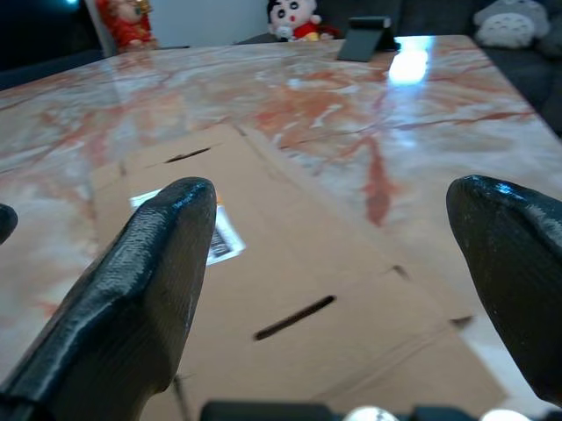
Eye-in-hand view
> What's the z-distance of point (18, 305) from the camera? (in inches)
It's 7.5 in away.
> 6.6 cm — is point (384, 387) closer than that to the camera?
no
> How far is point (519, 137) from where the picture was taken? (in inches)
12.1 in.
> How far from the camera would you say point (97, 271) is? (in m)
0.060 m, roughly.
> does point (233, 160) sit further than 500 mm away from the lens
no
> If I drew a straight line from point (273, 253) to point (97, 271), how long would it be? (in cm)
Roughly 13.4 cm in a straight line.
